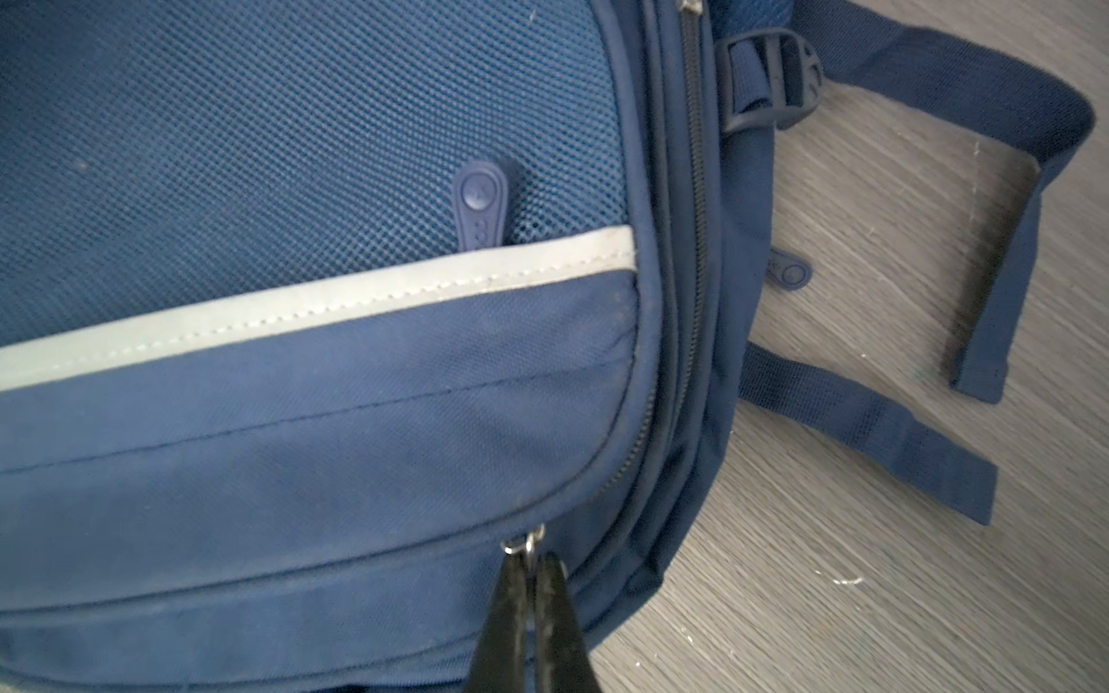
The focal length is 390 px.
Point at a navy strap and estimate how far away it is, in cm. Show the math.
Pixel: (791, 388)
Edge pixels: (859, 451), (887, 398)
Size in the image = √((887 − 859)² + (451 − 398)²) = 60 px
Physical size ≈ 2.3 cm
Depth = focal length × physical size ÷ size in the image = 390 × 2.3 ÷ 60 = 14.9 cm
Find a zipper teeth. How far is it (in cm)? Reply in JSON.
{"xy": [691, 22], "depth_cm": 10.7}
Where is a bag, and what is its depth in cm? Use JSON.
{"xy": [306, 400], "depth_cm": 8.0}
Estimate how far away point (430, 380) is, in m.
0.08
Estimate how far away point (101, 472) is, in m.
0.08
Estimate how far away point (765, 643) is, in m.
0.17
